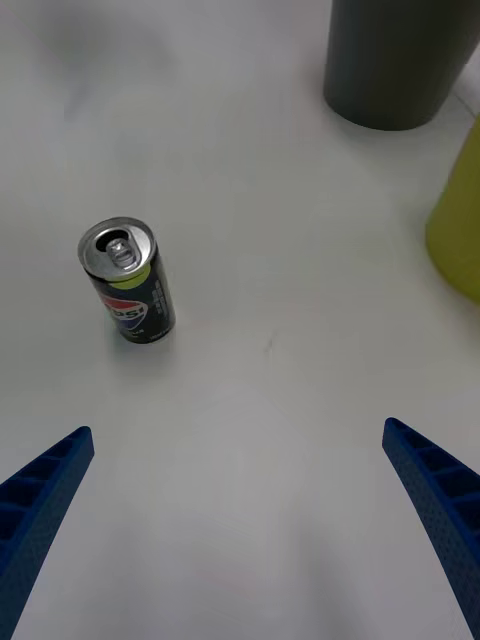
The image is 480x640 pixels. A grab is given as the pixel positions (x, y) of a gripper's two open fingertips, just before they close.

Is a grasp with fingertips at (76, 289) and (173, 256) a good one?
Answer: Yes

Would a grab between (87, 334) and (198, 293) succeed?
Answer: No

